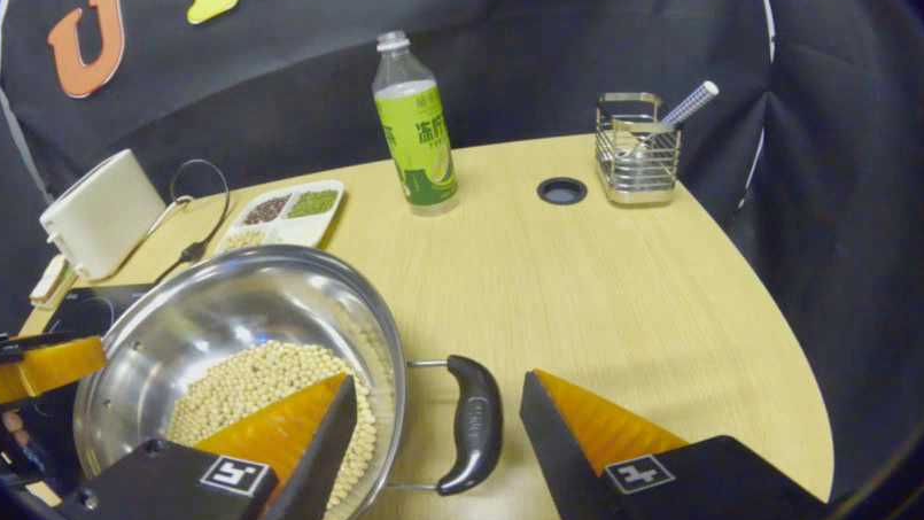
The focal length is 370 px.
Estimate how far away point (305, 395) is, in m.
0.124
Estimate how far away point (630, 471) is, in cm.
6.4
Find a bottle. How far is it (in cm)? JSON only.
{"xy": [409, 101], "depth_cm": 31.6}
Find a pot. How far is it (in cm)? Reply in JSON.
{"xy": [271, 294], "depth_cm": 26.1}
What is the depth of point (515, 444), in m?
0.180
